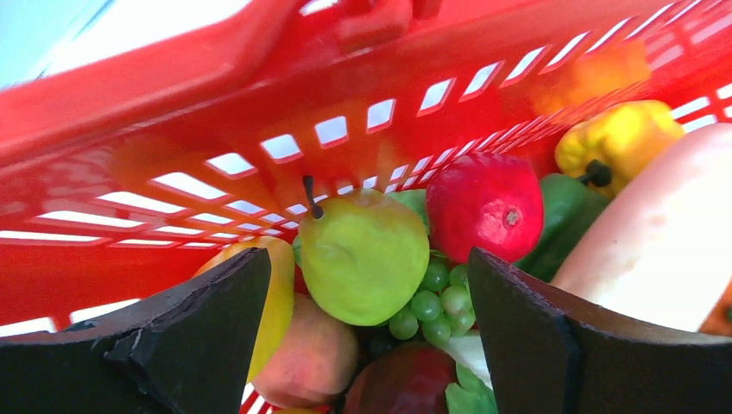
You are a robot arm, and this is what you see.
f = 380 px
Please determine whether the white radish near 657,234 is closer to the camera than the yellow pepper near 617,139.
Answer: Yes
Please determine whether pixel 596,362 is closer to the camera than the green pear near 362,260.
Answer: Yes
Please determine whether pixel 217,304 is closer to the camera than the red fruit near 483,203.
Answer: Yes
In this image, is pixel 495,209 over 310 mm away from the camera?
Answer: No
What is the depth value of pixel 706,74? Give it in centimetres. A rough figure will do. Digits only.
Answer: 25
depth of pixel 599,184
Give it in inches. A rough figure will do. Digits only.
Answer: 11
